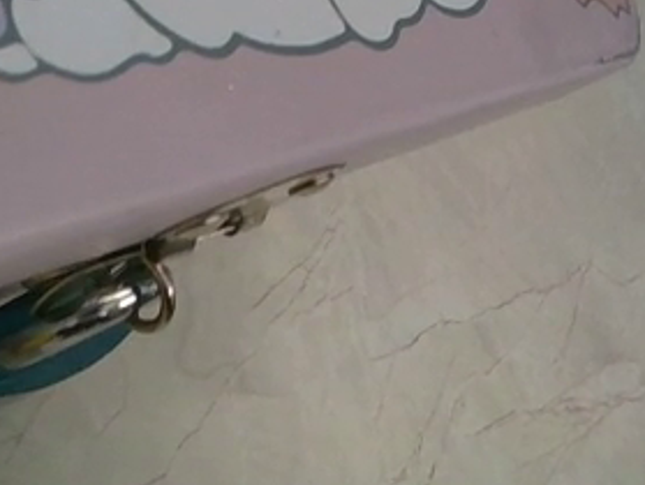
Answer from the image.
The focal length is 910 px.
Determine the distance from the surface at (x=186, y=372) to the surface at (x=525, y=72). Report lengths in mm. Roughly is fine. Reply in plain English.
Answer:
The estimated distance from the surface at (x=525, y=72) to the surface at (x=186, y=372) is 77 mm.
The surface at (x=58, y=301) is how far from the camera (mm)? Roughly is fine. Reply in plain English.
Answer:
The camera's distance to the surface at (x=58, y=301) comes out to 104 mm.
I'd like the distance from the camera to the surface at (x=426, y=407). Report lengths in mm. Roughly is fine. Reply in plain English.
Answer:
Seen from the camera, the surface at (x=426, y=407) lies at a depth of 199 mm.
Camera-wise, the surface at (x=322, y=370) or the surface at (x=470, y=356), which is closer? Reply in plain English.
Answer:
Of the surface at (x=322, y=370) and the surface at (x=470, y=356), the lower depth value goes to the surface at (x=322, y=370).
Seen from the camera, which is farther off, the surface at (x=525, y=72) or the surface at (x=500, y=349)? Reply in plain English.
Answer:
Given the surface at (x=525, y=72) and the surface at (x=500, y=349), the farther one from the lens is the surface at (x=500, y=349).
